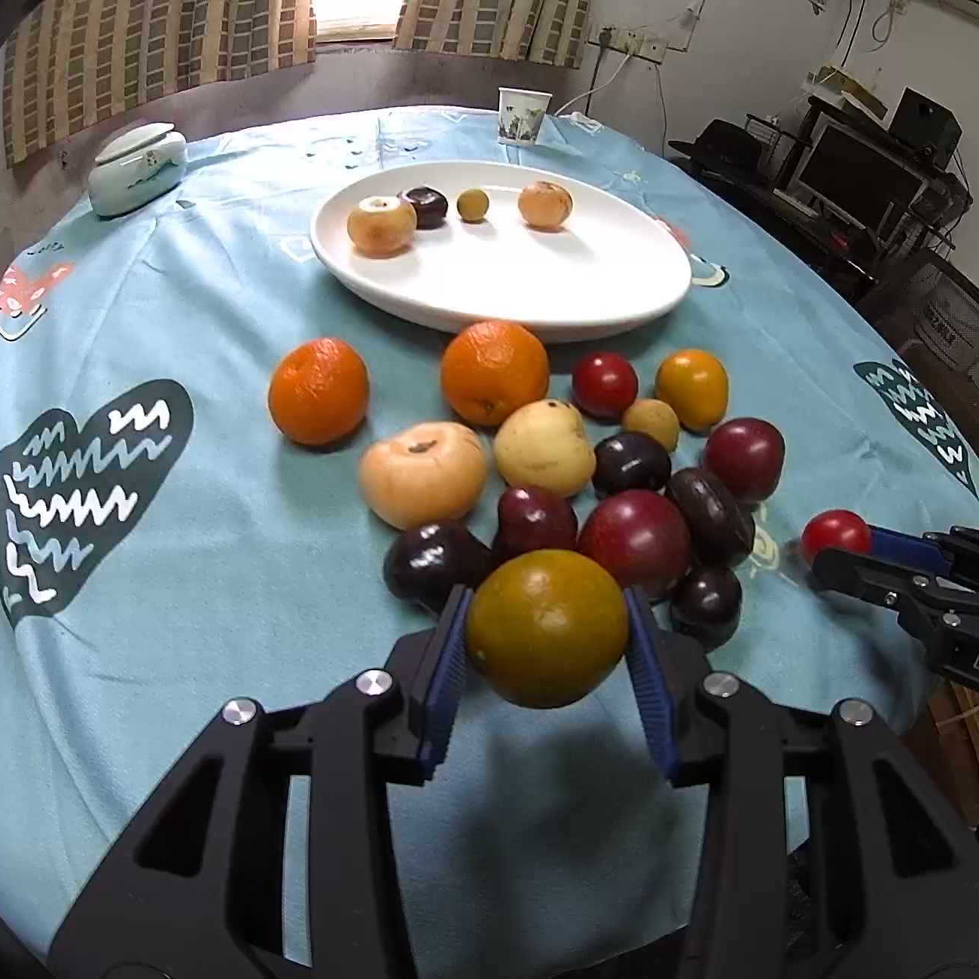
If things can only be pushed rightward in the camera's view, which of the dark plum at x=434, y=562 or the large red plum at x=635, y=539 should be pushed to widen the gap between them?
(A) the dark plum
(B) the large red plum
B
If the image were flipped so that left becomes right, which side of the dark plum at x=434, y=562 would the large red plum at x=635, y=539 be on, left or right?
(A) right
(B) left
B
